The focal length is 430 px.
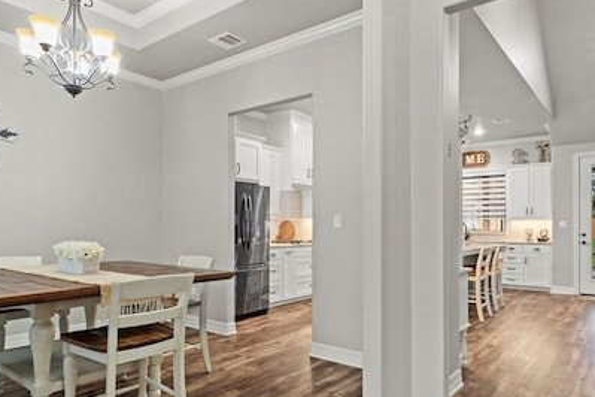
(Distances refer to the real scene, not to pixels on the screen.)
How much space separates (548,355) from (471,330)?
954mm

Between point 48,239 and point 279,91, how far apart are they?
2666 millimetres

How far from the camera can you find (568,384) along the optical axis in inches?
110

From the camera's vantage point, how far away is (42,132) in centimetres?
442

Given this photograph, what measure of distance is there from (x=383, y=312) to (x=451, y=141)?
1.04m

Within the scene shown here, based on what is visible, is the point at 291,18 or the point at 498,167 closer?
the point at 291,18

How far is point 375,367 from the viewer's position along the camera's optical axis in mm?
2087

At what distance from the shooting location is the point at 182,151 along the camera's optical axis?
509 centimetres

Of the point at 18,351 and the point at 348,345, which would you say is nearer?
the point at 18,351

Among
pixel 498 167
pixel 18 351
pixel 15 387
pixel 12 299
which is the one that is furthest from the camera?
pixel 498 167

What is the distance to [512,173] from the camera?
24.8 ft

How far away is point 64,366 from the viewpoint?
2249 mm

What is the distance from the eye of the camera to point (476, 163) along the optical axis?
810 centimetres

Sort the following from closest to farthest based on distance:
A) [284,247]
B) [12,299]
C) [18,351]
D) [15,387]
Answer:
[12,299] < [18,351] < [15,387] < [284,247]

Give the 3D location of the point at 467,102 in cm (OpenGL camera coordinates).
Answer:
(228, 127, -564)

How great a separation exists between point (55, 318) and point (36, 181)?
4.59ft

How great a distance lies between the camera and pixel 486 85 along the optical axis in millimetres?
4890

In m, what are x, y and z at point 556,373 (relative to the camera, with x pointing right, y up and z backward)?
(1.98, -1.34, -3.02)

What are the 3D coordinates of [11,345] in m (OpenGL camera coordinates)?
(-2.56, -1.34, -4.03)

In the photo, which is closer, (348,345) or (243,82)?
(348,345)

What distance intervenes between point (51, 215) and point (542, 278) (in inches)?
276

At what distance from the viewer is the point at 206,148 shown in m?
4.82

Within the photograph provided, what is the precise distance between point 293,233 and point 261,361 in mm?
3313
